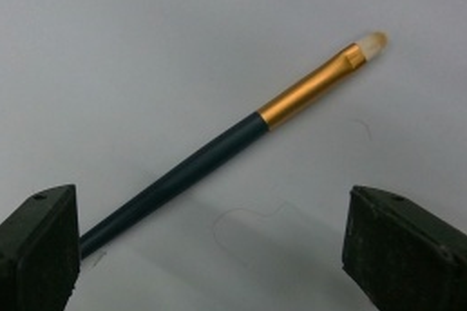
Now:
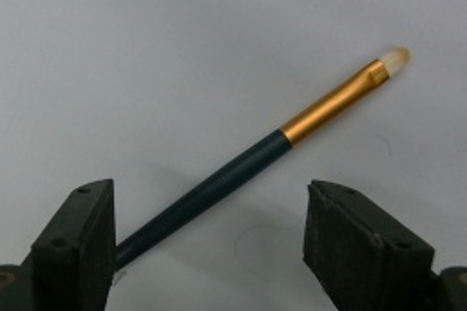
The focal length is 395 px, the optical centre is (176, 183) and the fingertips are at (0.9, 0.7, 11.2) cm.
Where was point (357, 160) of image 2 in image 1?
[336, 143]
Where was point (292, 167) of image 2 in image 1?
[269, 150]
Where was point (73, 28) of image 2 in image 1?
[61, 21]
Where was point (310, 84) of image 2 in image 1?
[288, 69]
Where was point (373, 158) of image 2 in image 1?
[352, 142]
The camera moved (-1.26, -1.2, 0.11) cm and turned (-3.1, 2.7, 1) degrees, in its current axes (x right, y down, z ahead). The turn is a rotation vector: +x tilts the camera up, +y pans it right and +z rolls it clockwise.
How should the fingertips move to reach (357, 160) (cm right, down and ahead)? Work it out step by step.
Match in image 1: (336, 143)
Lens distortion: small
Corrected for the turn = (336, 143) rotated by (3.1, -2.7, -1) degrees = (315, 120)
Disparity in x = 315 − 357 = -42 px
Pixels from centre = 315 − 176 = 139 px
Depth = (focal length × move right − pixels from centre × move ahead) / disparity = (395 × (-1.26) − 139 × 0.11) / (-42) = (-497.7 − 15.29) / (-42) = -512.99 / (-42) = 12.2 cm
Right of the camera = (x − centre x) × depth / focal length = (357 − 176) × 12.2 / 395 = 5.6 cm
Down from the camera = (y − centre y) × depth / focal length = (160 − 183) × 12.2 / 395 = -0.7 cm
From the fingertips = (right, down, depth) − fingertips = (5.6, -0.7, 12.2) − (0.9, 0.7, 11.2) = (4.7, -1.4, 1.0) cm
Would closing now pinch that exact spot? maybe
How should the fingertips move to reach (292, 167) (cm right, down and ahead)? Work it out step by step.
Match in image 1: (269, 150)
Lens distortion: small
Corrected for the turn = (269, 150) rotated by (3.1, -2.7, -1) degrees = (249, 127)
Disparity in x = 249 − 292 = -43 px
Pixels from centre = 249 − 176 = 73 px
Depth = (focal length × move right − pixels from centre × move ahead) / disparity = (395 × (-1.26) − 73 × 0.11) / (-43) = (-497.7 − 8.03) / (-43) = -505.73 / (-43) = 11.8 cm
Right of the camera = (x − centre x) × depth / focal length = (292 − 176) × 11.8 / 395 = 3.5 cm
Down from the camera = (y − centre y) × depth / focal length = (167 − 183) × 11.8 / 395 = -0.5 cm
From the fingertips = (right, down, depth) − fingertips = (3.5, -0.5, 11.8) − (0.9, 0.7, 11.2) = (2.6, -1.2, 0.6) cm
Would closing now pinch that exact spot? maybe
